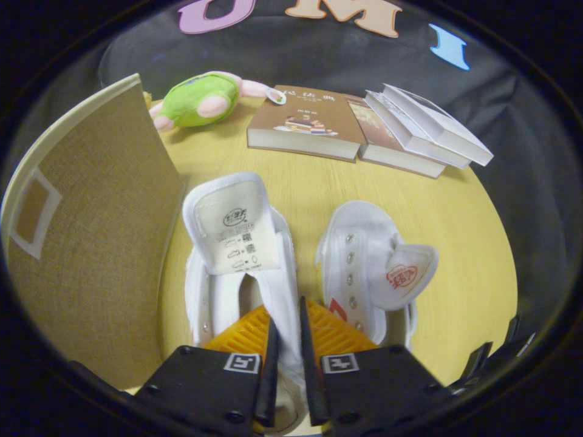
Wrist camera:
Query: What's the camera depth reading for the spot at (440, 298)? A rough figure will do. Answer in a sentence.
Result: In this image, the depth of the spot at (440, 298) is roughly 7 inches.
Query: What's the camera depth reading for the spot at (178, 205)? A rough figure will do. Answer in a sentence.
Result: In this image, the depth of the spot at (178, 205) is roughly 8 inches.
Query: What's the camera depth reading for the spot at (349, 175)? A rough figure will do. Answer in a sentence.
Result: In this image, the depth of the spot at (349, 175) is roughly 11 inches.
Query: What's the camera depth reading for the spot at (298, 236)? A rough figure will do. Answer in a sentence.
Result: In this image, the depth of the spot at (298, 236) is roughly 8 inches.
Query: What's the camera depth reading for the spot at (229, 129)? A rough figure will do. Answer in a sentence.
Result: In this image, the depth of the spot at (229, 129) is roughly 12 inches.
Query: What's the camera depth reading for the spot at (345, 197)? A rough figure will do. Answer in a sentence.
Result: In this image, the depth of the spot at (345, 197) is roughly 10 inches.
